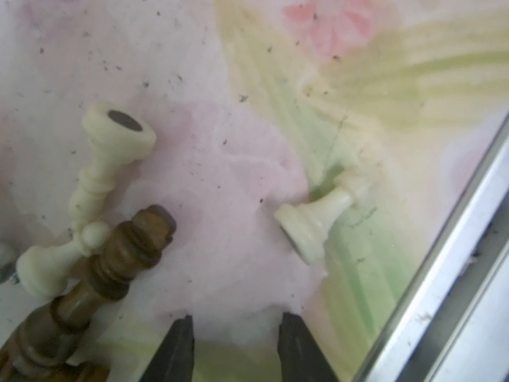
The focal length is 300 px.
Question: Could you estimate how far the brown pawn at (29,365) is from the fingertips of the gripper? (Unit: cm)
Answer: ~6 cm

